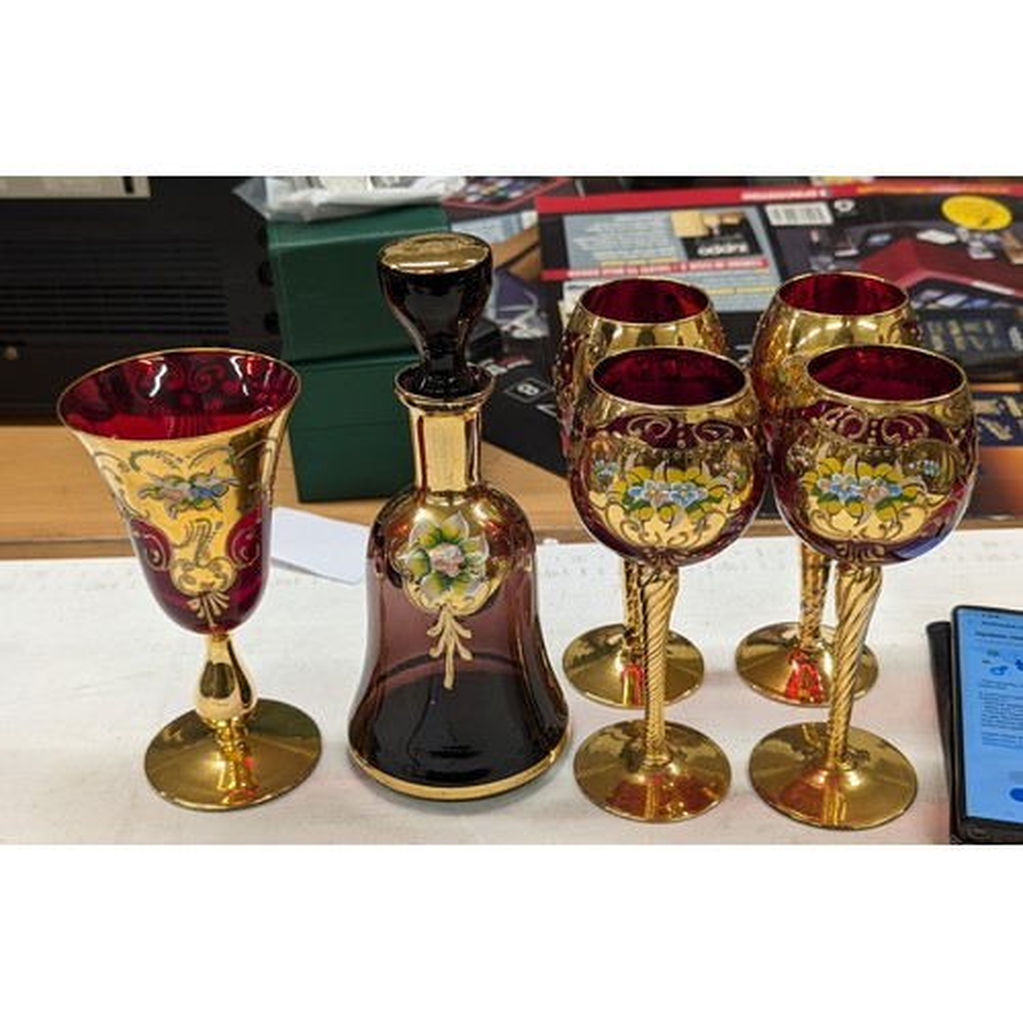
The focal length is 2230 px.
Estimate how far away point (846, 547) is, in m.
0.760
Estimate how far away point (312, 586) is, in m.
0.944
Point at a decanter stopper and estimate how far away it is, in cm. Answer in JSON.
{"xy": [438, 303], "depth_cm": 76.2}
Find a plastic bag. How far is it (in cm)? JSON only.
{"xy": [340, 195], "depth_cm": 96.2}
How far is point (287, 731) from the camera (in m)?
0.852
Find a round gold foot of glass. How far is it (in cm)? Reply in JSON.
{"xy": [238, 764], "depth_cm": 83.4}
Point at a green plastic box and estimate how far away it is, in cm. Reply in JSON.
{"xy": [340, 283], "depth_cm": 95.4}
